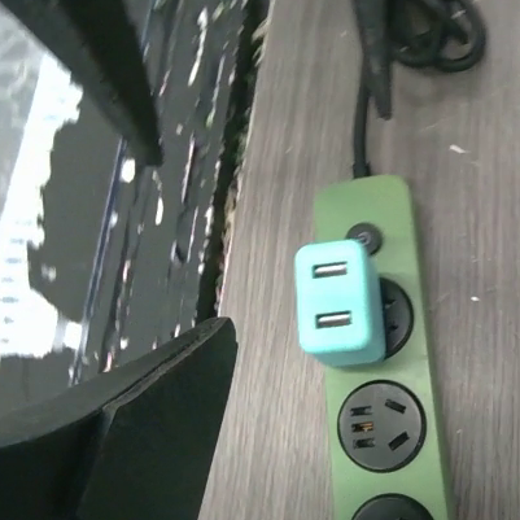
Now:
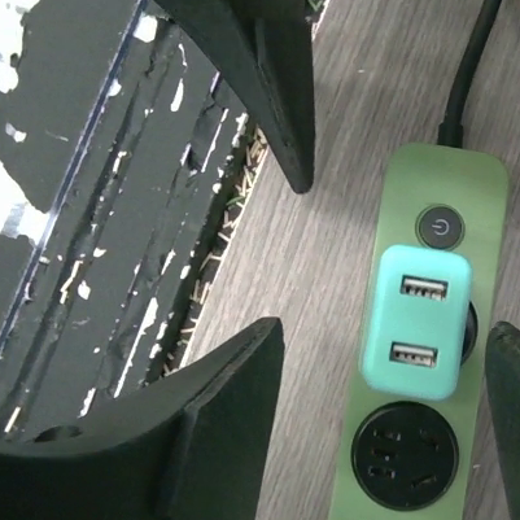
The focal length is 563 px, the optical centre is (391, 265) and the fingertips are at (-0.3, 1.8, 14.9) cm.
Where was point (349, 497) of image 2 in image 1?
[345, 472]
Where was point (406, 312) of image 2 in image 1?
[320, 290]
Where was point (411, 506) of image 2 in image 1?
[396, 465]
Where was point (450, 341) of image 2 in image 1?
[359, 303]
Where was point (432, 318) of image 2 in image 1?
[341, 289]
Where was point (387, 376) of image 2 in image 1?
[317, 342]
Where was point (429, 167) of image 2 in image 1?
[344, 199]
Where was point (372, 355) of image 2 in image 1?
[302, 329]
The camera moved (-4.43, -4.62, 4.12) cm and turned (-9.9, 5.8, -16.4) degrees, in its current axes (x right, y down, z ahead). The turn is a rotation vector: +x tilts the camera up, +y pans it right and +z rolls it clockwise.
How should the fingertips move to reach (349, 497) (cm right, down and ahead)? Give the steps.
In image 1: (345, 472)
Lens distortion: small
Corrected for the turn = (345, 472) rotated by (9.9, -5.8, 16.4) degrees = (249, 343)
Parallax in y = 343 - 497 = -154 px
Pixels from centre = 343 - 265 = 78 px
Depth = (focal length * move down - pixels from centre * move ahead) / parallax = (563 * (-4.62) - 78 * 4.12) / (-154) = (-2601.06 - 321.36) / (-154) = -2922.42 / (-154) = 19.0 cm
Right of the camera = (x - centre x) * depth / focal length = (349 - 391) * 19.0 / 563 = -1.4 cm
Down from the camera = (y - centre y) * depth / focal length = (497 - 265) * 19.0 / 563 = 7.8 cm
Offset = (right, down, depth) - fingertips = (-1.4, 7.8, 19.0) - (-0.3, 1.8, 14.9) = (-1.1, 6.0, 4.1) cm
If I closed now, would that point be between the fingertips? no
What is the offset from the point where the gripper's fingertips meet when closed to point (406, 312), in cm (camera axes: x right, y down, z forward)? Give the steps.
In image 1: (320, 290)
Lens distortion: small
Corrected for the turn = (320, 290) rotated by (9.9, -5.8, 16.4) degrees = (271, 163)
Parallax in y = 163 - 312 = -149 px
Pixels from centre = 163 - 265 = -102 px
Depth = (focal length * move down - pixels from centre * move ahead) / parallax = (563 * (-4.62) - (-102) * 4.12) / (-149) = (-2601.06 - (-420.24)) / (-149) = -2180.82 / (-149) = 14.6 cm
Right of the camera = (x - centre x) * depth / focal length = (406 - 391) * 14.6 / 563 = 0.4 cm
Down from the camera = (y - centre y) * depth / focal length = (312 - 265) * 14.6 / 563 = 1.2 cm
Offset = (right, down, depth) - fingertips = (0.4, 1.2, 14.6) - (-0.3, 1.8, 14.9) = (0.7, -0.6, -0.3) cm
If I closed now, would that point be between the fingertips? yes
